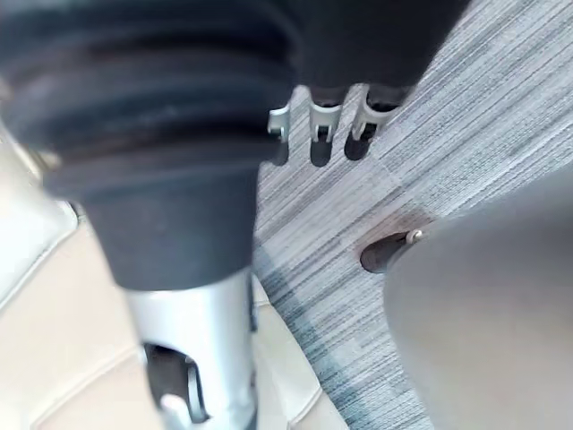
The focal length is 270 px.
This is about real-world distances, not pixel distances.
<question>distance between pixel 351,151 and pixel 266,212? Reply in plain English.</question>
<answer>It's about 44.5 cm.</answer>
<question>Distance of pixel 363,184 from the lens? Reply in plain English.</question>
<answer>54.0 cm or so.</answer>
<question>I want to know how far pixel 158,309 is from the camera. Reply in plain English.</question>
<answer>About 5.2 cm.</answer>
<question>I need to know if pixel 351,151 is closer than 40 cm to the camera. Reply YES or NO.</question>
<answer>YES</answer>
<question>distance camera pixel 328,244
Reply in plain English.</question>
<answer>It's about 55.8 cm away.</answer>
